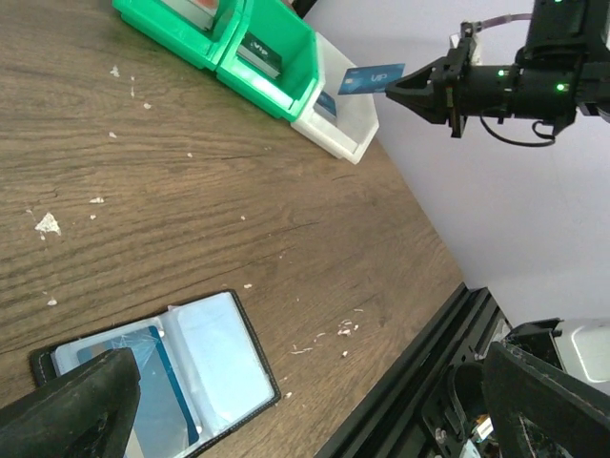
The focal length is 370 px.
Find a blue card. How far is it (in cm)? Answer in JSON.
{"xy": [360, 80], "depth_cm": 51.5}
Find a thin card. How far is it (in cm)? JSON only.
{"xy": [164, 431], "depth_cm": 24.0}
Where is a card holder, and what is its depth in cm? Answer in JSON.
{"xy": [208, 381], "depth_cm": 27.5}
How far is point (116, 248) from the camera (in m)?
0.289
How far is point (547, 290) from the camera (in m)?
0.675
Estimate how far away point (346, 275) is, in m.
0.465
